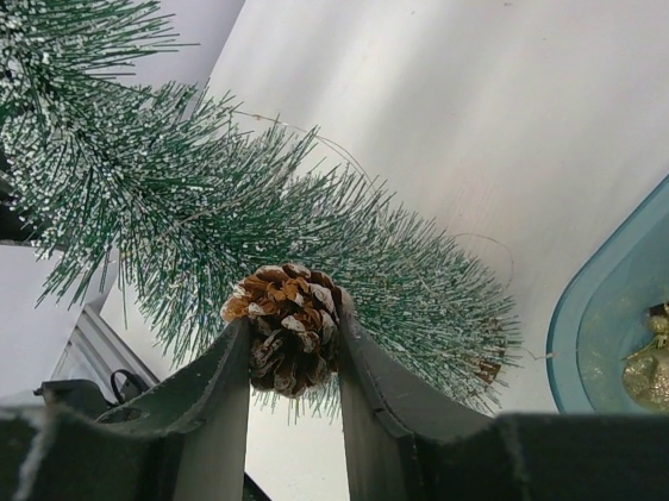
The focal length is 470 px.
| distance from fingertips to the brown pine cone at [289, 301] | 1.1 cm |
